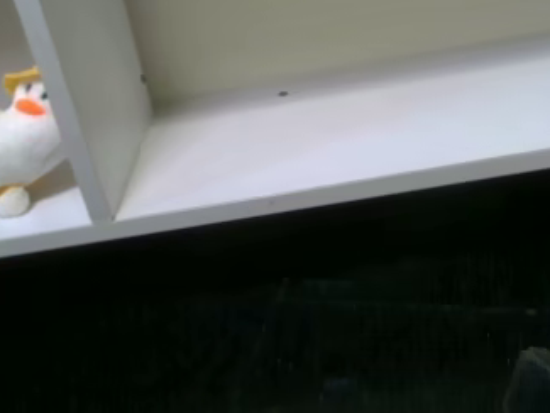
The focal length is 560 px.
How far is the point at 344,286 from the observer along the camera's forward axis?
368 millimetres

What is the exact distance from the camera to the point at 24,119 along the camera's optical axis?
0.317m

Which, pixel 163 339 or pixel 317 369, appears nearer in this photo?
pixel 317 369

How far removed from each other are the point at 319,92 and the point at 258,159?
110 mm

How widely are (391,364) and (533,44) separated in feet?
0.984

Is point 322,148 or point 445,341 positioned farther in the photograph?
point 322,148

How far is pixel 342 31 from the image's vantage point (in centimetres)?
44.9

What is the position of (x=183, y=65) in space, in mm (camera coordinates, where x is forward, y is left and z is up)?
(454, 77, 118)

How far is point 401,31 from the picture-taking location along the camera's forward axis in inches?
17.76

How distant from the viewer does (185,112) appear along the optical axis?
0.453 meters

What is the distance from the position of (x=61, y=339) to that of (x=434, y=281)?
24.7cm

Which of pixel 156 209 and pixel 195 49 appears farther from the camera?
pixel 195 49

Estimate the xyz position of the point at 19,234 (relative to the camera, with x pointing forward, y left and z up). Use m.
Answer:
(0.316, 0.149, -0.016)

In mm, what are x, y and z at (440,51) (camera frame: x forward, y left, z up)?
(464, -138, 129)

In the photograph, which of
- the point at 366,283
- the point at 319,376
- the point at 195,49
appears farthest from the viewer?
the point at 195,49

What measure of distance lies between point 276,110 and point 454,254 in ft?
0.548

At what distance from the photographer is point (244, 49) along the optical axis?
1.479 feet

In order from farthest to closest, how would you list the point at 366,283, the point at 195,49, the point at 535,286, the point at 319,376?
the point at 195,49 > the point at 366,283 > the point at 535,286 > the point at 319,376

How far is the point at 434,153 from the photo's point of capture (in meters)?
0.334

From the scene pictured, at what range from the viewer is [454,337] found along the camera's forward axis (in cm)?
31.7

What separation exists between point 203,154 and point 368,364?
0.572 ft

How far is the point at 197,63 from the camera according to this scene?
454 mm

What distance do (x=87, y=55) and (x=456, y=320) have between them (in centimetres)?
26.3
